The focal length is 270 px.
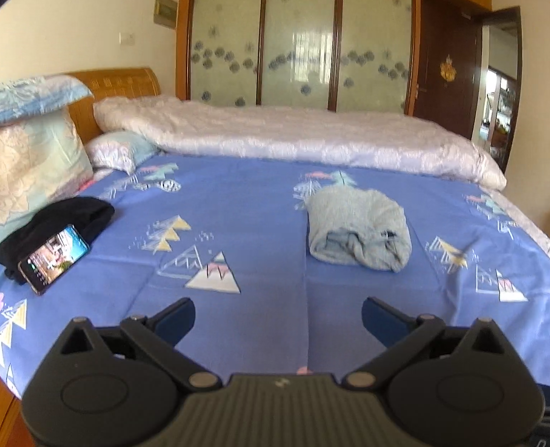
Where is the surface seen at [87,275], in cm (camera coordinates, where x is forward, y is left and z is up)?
(43.1, 37.7, -9.8)

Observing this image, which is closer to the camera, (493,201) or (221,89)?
(493,201)

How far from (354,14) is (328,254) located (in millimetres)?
2362

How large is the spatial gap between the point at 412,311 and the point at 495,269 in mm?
296

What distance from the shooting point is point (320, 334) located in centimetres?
34.8

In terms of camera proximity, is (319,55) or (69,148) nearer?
(69,148)

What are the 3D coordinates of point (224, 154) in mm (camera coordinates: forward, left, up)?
(1043, 203, 280)

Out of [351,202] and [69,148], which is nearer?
[351,202]

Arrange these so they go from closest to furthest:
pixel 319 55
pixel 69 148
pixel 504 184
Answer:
pixel 69 148
pixel 504 184
pixel 319 55

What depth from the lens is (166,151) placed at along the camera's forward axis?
1.118 meters

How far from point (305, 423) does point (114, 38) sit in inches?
81.59

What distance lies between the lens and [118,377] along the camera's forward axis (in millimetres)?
52

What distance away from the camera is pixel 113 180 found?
33.58 inches

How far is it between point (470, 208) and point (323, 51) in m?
1.957

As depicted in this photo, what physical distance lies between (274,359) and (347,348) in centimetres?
10.0

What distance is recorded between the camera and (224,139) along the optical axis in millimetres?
1054

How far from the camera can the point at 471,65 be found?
189.9cm

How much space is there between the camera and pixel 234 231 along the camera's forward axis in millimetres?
581

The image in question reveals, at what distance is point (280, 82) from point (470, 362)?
8.249 ft

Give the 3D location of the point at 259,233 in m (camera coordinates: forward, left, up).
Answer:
(0.575, 0.033, -0.021)

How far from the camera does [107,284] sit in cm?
41.5

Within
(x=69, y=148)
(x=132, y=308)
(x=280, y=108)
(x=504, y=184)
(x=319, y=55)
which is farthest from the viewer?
(x=319, y=55)

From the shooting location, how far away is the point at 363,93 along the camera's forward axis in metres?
2.132
